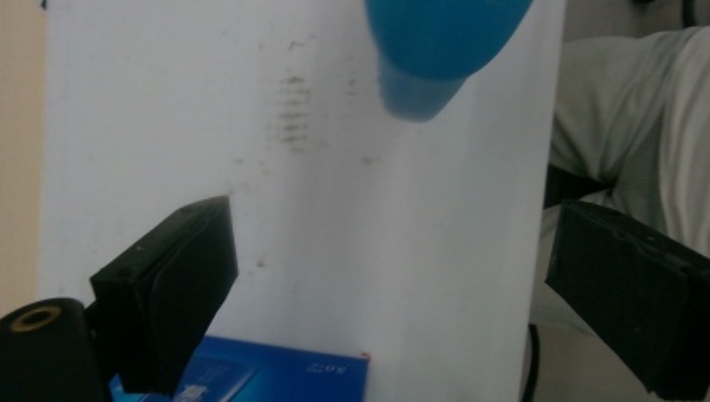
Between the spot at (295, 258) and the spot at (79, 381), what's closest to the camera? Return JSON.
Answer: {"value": "spot at (79, 381)"}
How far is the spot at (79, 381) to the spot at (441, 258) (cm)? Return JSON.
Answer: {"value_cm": 31.4}
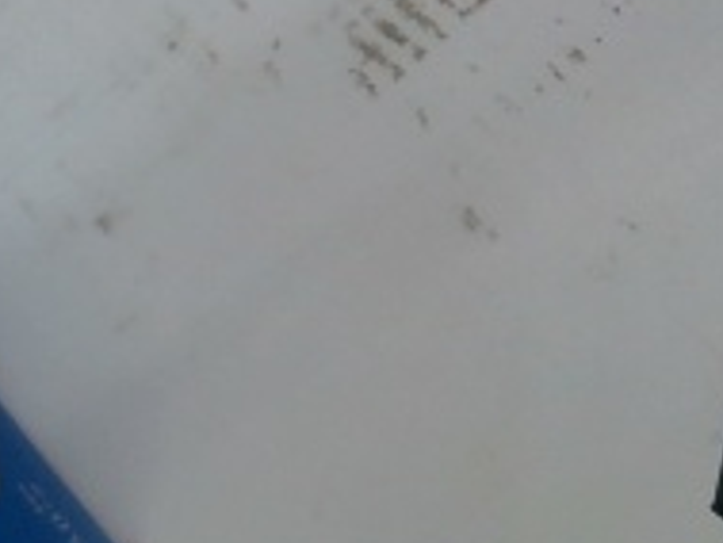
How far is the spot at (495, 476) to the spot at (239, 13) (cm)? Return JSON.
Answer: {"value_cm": 20.7}
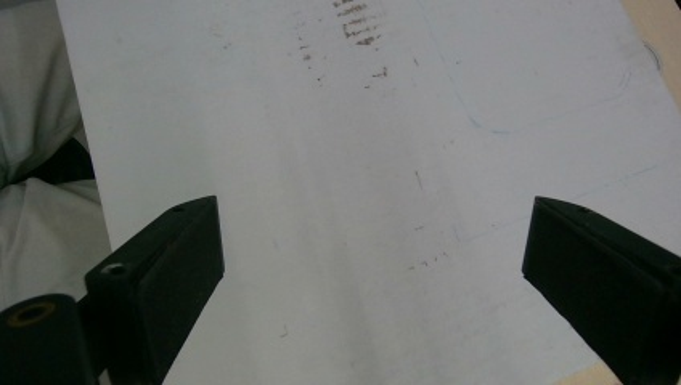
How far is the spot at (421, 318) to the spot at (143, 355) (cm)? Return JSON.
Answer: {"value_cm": 23.1}
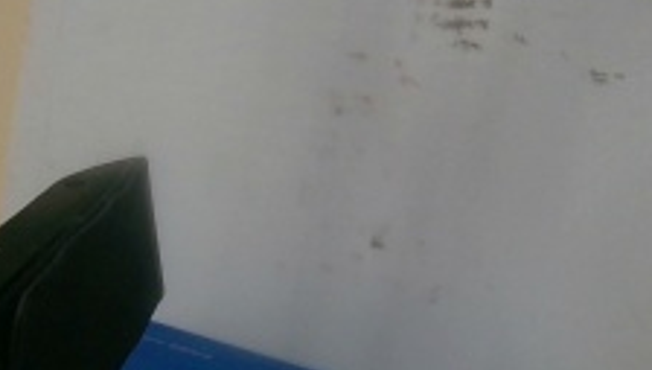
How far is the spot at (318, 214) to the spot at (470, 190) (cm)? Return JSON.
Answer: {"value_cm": 8.5}
